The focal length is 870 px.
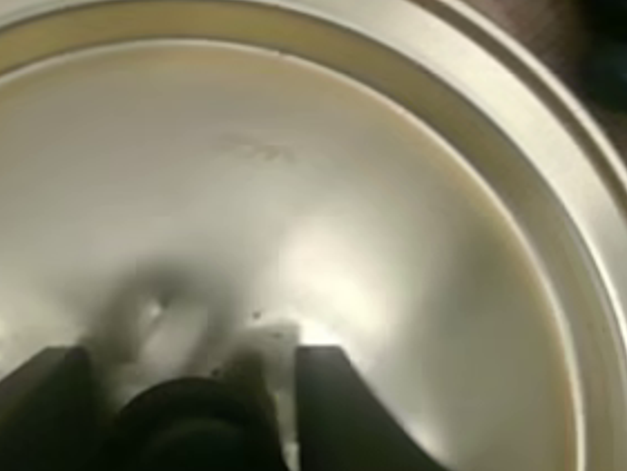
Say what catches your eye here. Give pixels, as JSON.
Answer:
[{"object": "gold metal lid", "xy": [235, 181]}]

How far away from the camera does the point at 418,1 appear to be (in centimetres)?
14.2

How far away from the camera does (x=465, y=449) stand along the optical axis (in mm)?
145

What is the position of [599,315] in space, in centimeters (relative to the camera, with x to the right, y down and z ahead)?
(4.8, 1.4, 14.9)

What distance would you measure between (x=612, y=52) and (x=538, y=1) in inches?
1.21

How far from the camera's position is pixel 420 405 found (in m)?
0.145

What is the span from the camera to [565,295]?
0.491ft

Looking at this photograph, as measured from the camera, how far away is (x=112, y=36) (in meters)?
0.136

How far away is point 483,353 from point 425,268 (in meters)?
0.017

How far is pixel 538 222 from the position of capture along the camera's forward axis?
14.8 cm

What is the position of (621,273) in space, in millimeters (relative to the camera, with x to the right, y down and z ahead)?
(52, 6, 149)

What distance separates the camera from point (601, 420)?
0.151m

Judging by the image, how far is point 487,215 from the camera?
0.148 m

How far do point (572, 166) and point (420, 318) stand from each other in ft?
0.120

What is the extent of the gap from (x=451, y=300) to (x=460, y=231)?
0.46 inches
